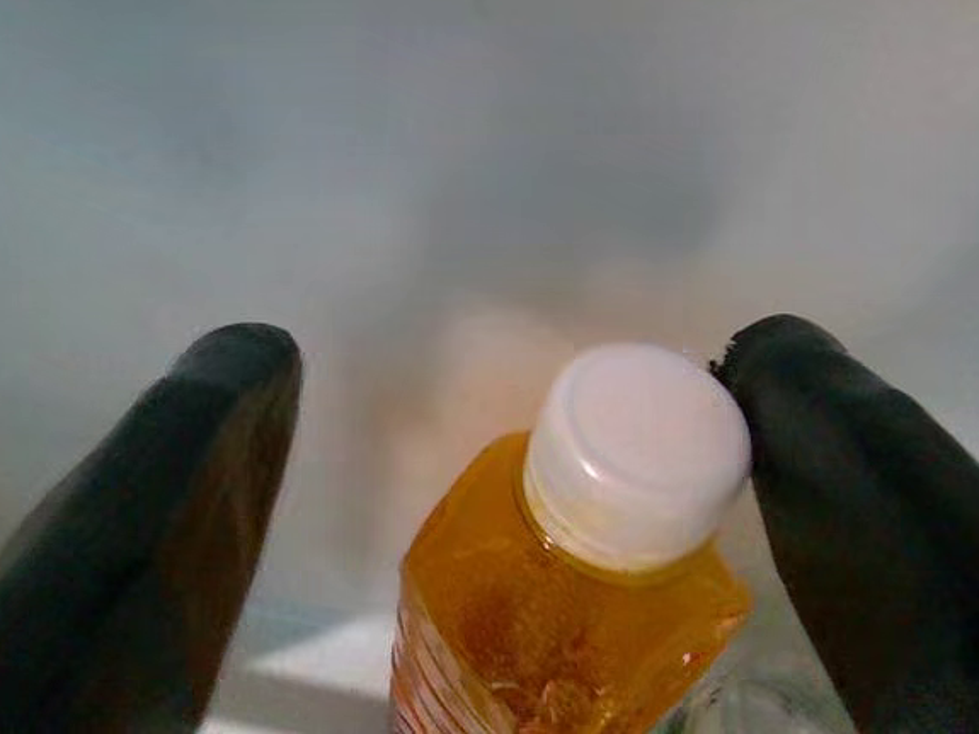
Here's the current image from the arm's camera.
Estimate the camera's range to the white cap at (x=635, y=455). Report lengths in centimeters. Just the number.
8.0
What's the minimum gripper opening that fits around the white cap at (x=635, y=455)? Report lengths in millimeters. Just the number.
26
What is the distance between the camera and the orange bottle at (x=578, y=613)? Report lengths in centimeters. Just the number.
9.0
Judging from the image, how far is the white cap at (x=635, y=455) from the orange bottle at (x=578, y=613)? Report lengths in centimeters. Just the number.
2.6
